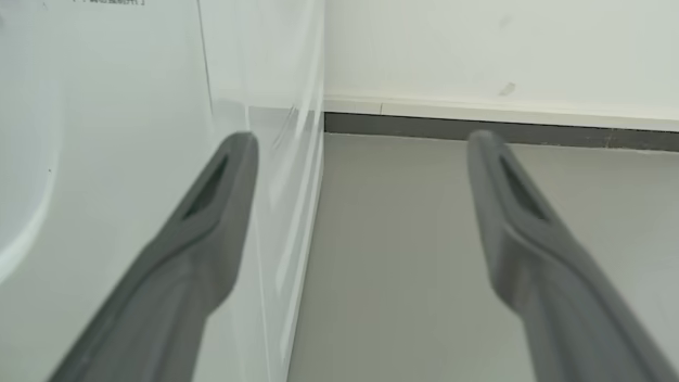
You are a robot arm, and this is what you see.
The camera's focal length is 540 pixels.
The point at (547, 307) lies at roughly 8.0 cm from the camera.
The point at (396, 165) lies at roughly 90.1 cm from the camera.
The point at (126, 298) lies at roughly 7.6 cm from the camera.
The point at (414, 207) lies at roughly 82.2 cm from the camera.
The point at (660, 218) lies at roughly 80.6 cm from the camera.
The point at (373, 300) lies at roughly 69.5 cm from the camera.
